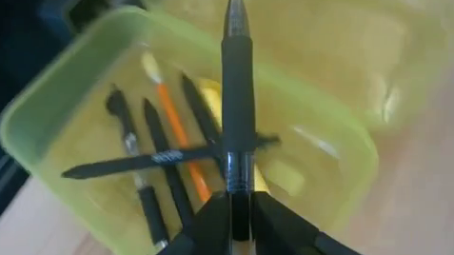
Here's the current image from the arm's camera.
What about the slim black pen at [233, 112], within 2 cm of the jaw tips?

no

